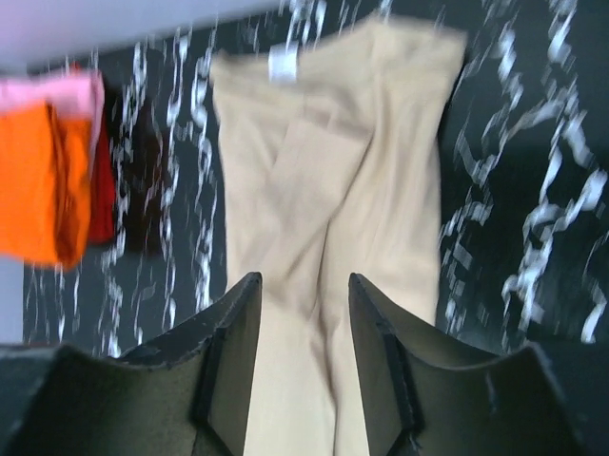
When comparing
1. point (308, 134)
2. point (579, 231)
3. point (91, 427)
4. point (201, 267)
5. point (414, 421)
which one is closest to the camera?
point (91, 427)

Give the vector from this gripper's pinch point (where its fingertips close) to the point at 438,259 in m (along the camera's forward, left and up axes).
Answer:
(0.151, -0.107, -0.003)

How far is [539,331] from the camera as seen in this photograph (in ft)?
0.892

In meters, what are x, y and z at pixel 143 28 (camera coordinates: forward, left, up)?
(0.450, 0.202, 0.248)

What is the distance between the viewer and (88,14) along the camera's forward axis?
426mm

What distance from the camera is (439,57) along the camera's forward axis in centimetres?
29.3

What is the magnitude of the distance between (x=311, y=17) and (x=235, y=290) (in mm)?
321

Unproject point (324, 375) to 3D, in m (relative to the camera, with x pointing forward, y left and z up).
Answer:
(0.347, -0.015, -0.134)

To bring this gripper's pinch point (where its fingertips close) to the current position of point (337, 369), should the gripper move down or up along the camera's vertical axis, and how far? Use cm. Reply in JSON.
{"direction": "down", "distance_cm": 10.6}

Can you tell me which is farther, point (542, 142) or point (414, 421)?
point (542, 142)

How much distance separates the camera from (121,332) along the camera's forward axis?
0.493 m

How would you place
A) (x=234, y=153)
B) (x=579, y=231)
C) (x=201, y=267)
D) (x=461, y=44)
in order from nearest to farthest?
(x=579, y=231), (x=461, y=44), (x=234, y=153), (x=201, y=267)

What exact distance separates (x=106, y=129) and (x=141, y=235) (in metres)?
0.153

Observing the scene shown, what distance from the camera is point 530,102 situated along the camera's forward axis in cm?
27.2

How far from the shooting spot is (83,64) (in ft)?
1.697

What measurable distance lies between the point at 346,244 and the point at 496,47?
0.194 m

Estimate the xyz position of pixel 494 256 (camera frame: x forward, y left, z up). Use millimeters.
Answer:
(285, -143, -18)

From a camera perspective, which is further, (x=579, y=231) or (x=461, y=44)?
(x=461, y=44)

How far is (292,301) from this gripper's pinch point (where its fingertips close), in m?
0.205

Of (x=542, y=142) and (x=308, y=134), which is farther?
(x=308, y=134)

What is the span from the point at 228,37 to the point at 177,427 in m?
0.419

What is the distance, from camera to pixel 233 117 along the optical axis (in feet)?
1.271

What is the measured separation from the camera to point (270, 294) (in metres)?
0.358

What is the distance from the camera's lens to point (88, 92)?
44.5 centimetres

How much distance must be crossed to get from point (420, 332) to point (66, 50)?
2.088 feet

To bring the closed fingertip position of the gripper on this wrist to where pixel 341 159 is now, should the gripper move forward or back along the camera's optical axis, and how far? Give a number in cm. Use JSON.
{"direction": "forward", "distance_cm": 17.6}

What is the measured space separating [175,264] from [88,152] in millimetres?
173
